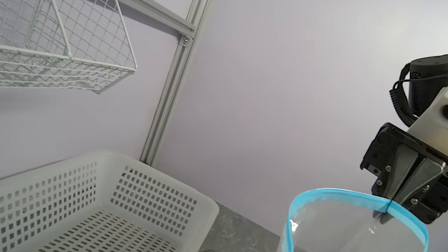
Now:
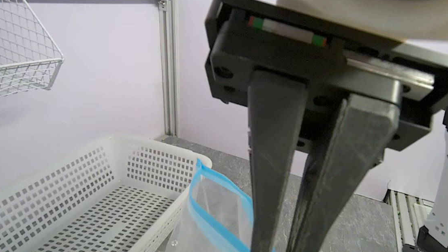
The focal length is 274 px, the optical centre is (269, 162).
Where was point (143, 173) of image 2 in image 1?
[132, 201]
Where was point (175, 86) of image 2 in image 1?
[168, 117]
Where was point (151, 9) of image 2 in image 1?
[173, 41]
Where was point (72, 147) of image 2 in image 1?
[55, 153]
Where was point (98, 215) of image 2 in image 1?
[77, 242]
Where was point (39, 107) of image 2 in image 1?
[43, 101]
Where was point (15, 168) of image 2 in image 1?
out of view
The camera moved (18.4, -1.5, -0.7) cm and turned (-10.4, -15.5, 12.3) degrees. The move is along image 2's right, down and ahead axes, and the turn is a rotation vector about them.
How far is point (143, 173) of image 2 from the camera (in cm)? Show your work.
In image 1: (132, 201)
Lens distortion: small
With the camera's turn undone = (132, 201) rotated by (10.4, 15.5, -12.3) degrees = (221, 168)
Disparity in x = 221 - 143 = 78 px
Pixels from centre = 221 - 269 = -48 px
Depth = (focal length · move right - pixels from centre · move ahead) / disparity = (274 · 18.4 - (-48) · (-0.7)) / 78 = (5041.6 - 33.6) / 78 = 5008 / 78 = 64.2 cm
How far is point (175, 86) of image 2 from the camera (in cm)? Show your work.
In image 1: (168, 117)
Lens distortion: small, but non-square pixels can throw off triangulation
Estimated depth ≈ 87.7 cm
